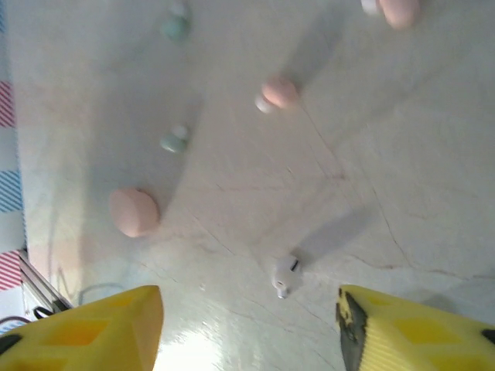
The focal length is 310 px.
1. If the robot picked up the pink case at (134, 212), would it need to carry it left or right to reach the loose white earbud at (286, 276)?
right
2. in the photo, does the pink case at (134, 212) have to go down or up to get to the loose white earbud at (286, 276)?
down
